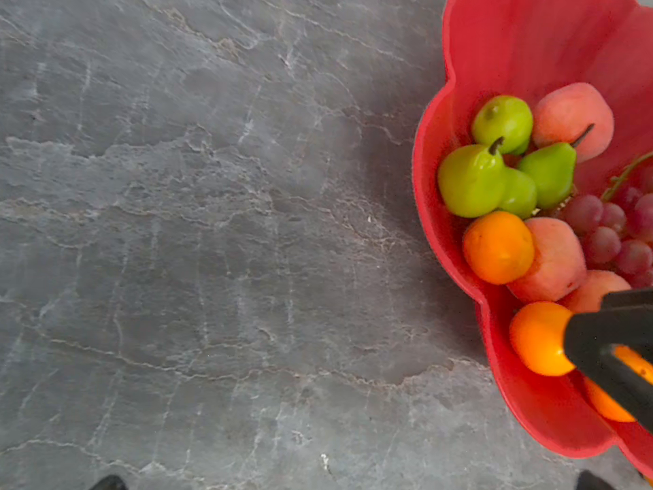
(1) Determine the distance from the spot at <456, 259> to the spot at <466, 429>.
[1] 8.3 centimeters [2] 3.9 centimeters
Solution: 1
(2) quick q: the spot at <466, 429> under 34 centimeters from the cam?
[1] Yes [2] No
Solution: 1
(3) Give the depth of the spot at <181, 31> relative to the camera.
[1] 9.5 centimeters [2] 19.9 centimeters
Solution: 2
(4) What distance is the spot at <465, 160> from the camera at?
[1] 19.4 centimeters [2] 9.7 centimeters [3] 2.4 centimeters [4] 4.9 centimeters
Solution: 1
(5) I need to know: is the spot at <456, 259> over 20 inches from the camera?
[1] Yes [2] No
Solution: 2
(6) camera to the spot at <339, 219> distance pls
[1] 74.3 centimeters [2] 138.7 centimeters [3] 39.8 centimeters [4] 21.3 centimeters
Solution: 4
